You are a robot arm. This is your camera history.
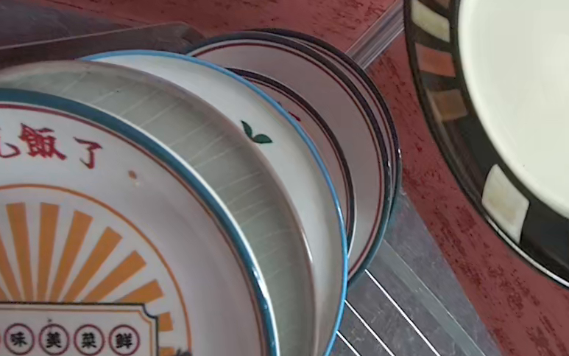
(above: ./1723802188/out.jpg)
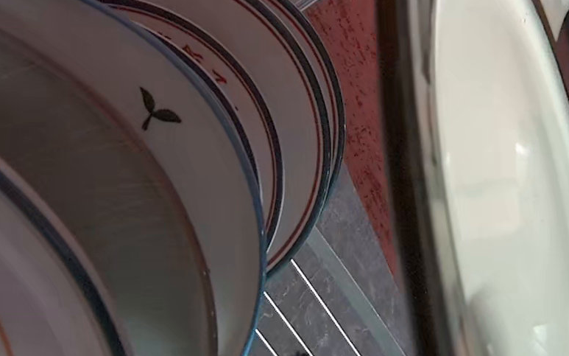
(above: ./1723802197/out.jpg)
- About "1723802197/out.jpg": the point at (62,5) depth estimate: 7 inches
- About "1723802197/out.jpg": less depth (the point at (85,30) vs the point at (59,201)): The point at (59,201)
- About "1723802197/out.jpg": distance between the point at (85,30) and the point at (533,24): 6 inches
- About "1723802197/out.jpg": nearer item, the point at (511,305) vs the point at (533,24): The point at (511,305)
